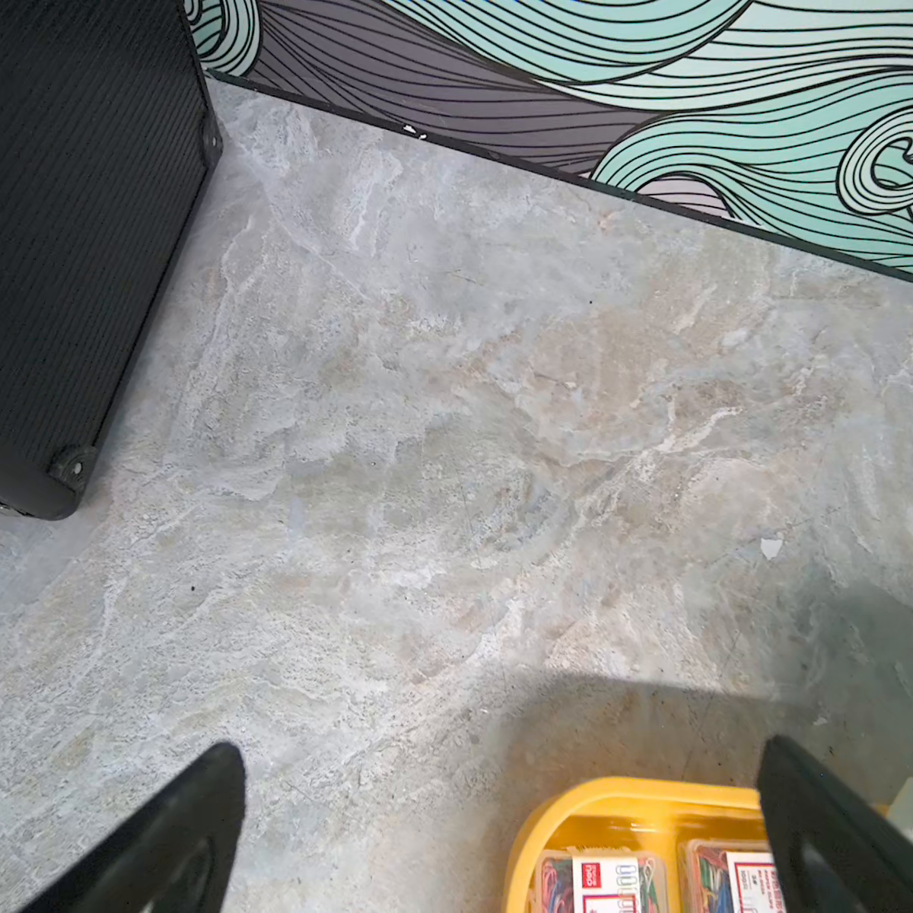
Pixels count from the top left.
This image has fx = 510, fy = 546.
Gripper-to-yellow tray seen at (624, 822) alignment offset, please. Measure in inches.
=> right by 2.8; down by 8.3
Along the approach direction, how far is the yellow tray seen at (624, 822) past the fingertips (inches)? Just the number.
=> 4.4
